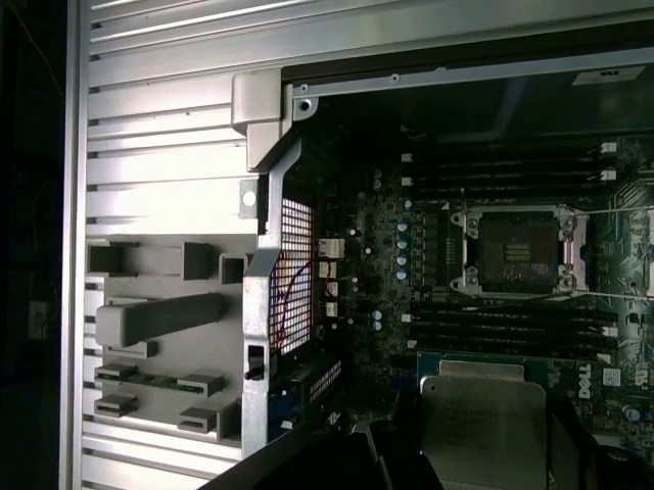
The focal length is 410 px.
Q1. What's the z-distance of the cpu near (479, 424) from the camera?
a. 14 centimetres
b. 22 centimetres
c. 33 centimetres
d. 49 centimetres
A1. a.

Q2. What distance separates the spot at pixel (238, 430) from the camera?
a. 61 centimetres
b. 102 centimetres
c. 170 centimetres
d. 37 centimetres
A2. d.

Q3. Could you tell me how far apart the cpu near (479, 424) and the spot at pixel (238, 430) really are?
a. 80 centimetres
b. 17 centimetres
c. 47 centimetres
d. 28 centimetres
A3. d.

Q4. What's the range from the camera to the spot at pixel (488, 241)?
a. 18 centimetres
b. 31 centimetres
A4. b.

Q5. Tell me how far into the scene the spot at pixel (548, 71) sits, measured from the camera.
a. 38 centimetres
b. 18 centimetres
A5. b.

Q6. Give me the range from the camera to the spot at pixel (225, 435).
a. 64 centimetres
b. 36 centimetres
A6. b.

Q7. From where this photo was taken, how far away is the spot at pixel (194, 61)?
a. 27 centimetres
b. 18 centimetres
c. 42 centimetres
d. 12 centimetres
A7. c.

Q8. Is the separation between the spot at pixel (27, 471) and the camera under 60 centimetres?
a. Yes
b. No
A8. b.

